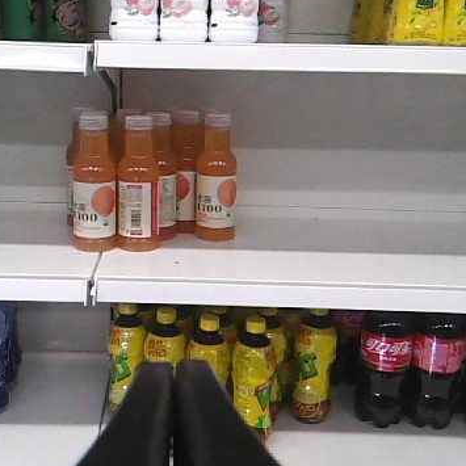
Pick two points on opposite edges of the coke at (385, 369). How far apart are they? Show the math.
Actual size ≈ 7.1 cm
Edges: (359, 367), (406, 371)
Apparent size = √((406 − 359)² + (371 − 367)²) = 47 px
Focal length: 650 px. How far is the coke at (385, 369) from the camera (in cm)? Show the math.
Depth = focal length × actual size / apparent size = 650 × 7.1 / 47 = 98.2 cm
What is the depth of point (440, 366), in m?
1.027
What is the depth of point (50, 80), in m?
1.120
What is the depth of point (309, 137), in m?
1.142
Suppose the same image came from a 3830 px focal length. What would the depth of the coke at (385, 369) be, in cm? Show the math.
Depth = focal length × actual size / apparent size = 3830 × 7.1 / 47 = 578.6 cm
